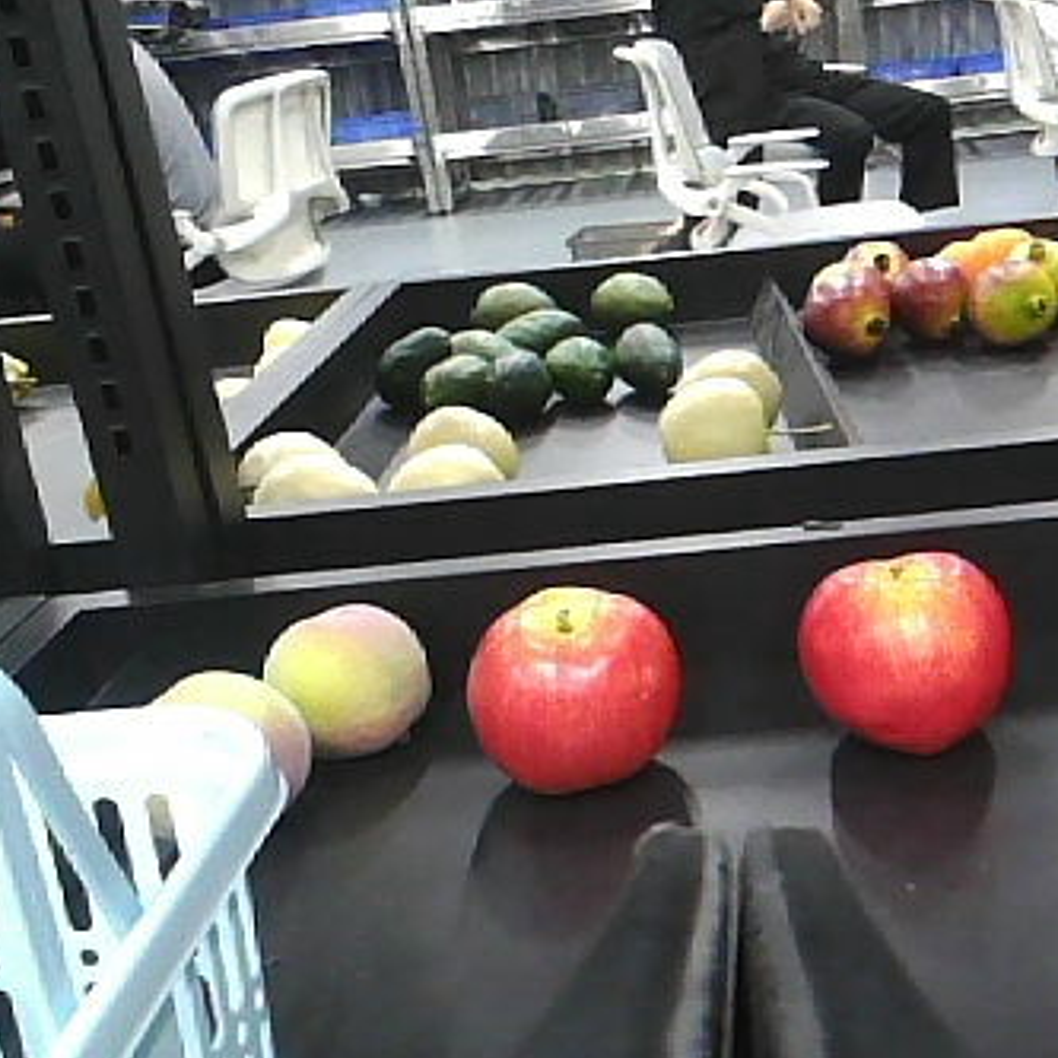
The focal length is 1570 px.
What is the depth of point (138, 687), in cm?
81.9
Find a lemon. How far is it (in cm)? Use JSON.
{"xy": [713, 417], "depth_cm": 104.2}
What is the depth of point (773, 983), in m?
0.093
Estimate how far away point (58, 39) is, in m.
0.752
